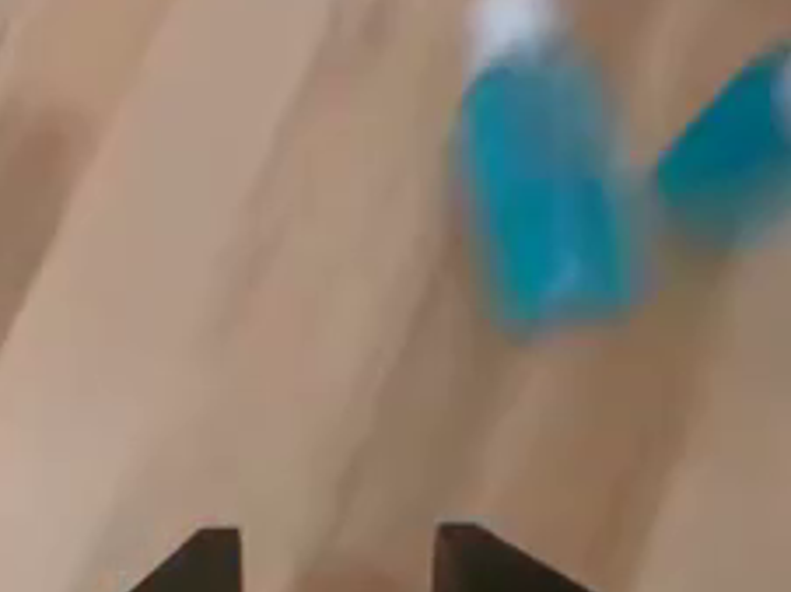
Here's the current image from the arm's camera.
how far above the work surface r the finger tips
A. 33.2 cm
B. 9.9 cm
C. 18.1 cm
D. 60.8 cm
C
